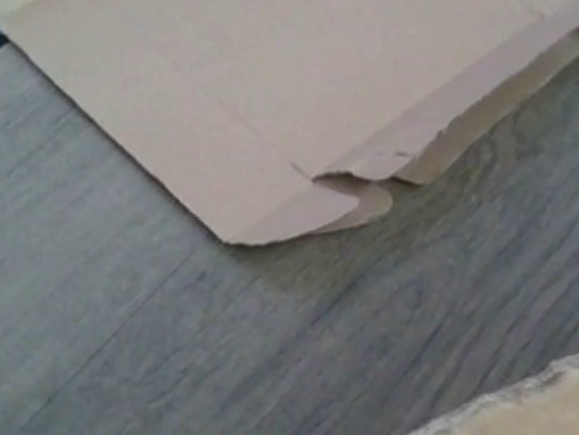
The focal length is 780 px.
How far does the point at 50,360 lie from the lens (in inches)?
14.66

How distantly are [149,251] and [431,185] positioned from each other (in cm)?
15.1

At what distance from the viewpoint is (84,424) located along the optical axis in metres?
0.348

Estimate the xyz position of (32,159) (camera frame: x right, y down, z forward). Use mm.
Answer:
(-146, -31, 461)

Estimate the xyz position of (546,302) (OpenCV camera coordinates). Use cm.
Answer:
(12.1, 4.0, 35.7)

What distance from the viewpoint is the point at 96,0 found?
542mm

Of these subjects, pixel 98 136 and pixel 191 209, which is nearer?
pixel 191 209

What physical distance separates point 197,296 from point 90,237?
0.242 feet

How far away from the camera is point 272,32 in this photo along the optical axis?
500 millimetres

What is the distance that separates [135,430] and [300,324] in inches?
3.50

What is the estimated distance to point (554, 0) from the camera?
0.487m

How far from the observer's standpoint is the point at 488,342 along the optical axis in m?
0.347

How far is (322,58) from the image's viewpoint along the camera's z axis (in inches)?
18.87

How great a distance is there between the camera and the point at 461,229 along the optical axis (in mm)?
391

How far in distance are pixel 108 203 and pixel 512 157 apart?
219 millimetres

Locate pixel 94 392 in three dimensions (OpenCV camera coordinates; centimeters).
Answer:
(-9.0, 8.1, 35.8)

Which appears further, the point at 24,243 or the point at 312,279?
the point at 24,243

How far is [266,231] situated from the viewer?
38.9cm

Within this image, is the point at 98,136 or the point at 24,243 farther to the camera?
the point at 98,136

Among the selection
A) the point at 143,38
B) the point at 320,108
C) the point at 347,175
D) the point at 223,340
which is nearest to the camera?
the point at 223,340

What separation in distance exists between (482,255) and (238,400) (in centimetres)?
13.8

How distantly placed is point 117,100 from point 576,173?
0.871ft

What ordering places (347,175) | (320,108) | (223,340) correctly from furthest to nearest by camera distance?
(320,108), (347,175), (223,340)
